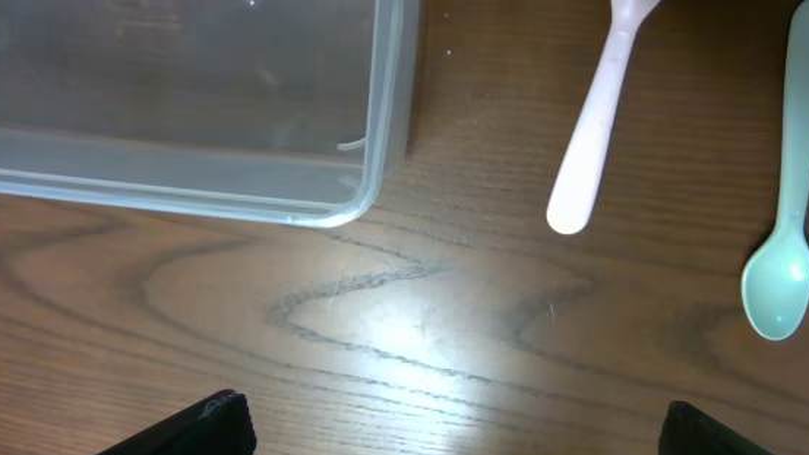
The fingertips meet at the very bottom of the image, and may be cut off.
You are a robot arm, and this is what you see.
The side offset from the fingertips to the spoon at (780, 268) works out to 0.164 m to the right.
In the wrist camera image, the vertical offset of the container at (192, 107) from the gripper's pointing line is 0.041 m up.
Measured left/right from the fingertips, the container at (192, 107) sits 0.141 m to the left.
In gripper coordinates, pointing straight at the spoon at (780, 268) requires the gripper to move down.
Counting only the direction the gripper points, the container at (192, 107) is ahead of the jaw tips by 0.195 m.
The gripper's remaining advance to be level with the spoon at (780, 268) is 0.141 m.
